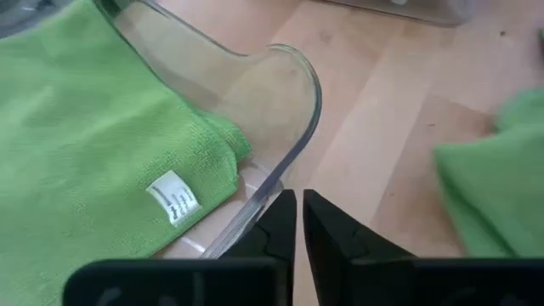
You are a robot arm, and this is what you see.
Query: If the gripper were to line up with the green cloth at x=100, y=130, would it shift left or right?
Result: left
Query: What is the fingertip distance to the white tag at x=168, y=188, in millimetres?
Result: 96
Query: What up/down adjustment of the end effector, in its own frame, centers it on the green cloth at x=100, y=130, in millimetres? Use signs: + is down.
Result: -9
